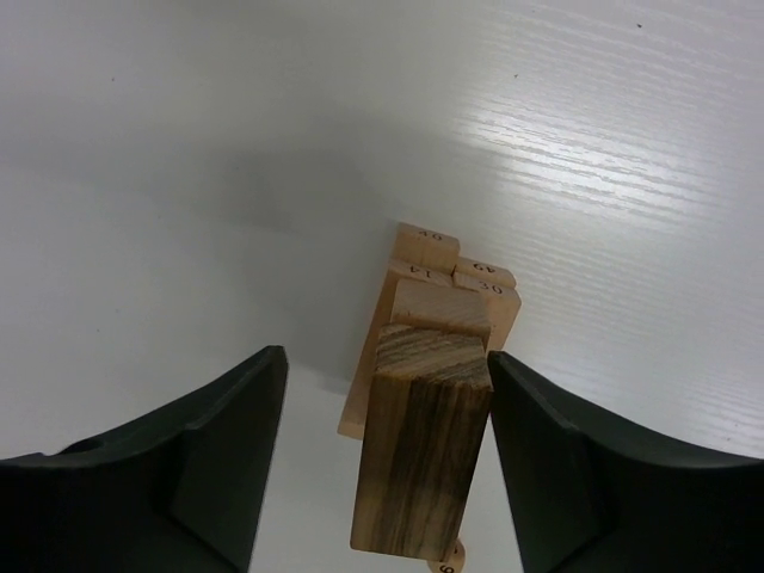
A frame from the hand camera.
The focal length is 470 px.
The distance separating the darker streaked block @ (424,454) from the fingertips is 1.5 in.
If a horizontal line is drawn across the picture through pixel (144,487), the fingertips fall above it.
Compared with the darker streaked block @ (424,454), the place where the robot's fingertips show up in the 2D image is higher.
